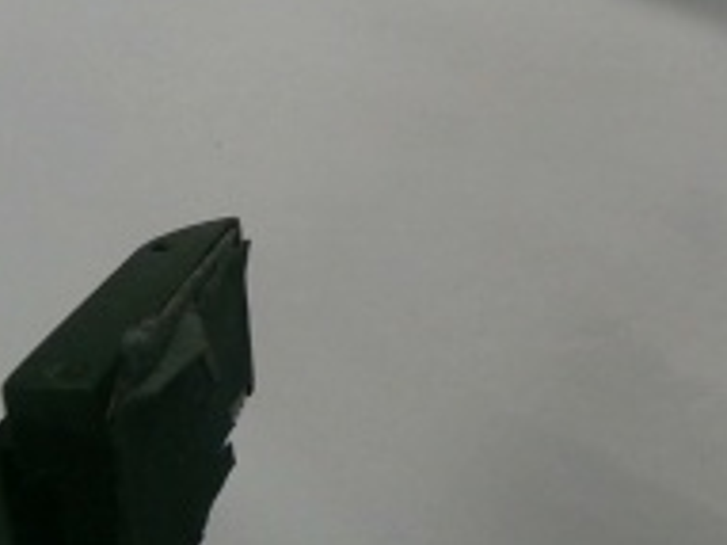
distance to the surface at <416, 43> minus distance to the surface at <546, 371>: 4 centimetres
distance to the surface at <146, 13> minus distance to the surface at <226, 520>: 6 centimetres
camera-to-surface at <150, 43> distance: 22 centimetres
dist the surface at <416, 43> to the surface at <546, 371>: 9 centimetres
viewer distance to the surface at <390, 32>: 21 centimetres
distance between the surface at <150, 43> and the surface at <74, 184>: 4 centimetres
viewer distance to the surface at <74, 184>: 20 centimetres
